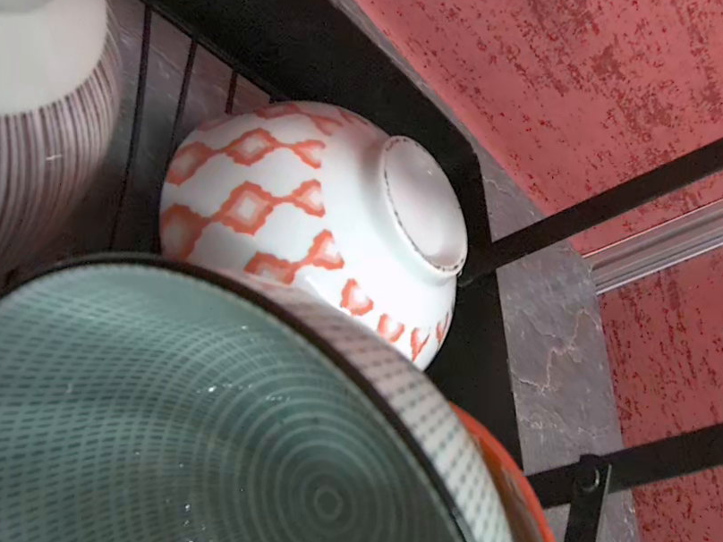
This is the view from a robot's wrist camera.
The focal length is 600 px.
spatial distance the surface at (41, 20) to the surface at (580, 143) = 475 mm.
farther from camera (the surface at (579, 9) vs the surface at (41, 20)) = The surface at (579, 9).
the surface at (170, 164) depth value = 206 mm.
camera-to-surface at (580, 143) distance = 523 mm.
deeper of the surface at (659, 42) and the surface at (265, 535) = The surface at (659, 42).
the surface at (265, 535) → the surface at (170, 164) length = 113 mm.
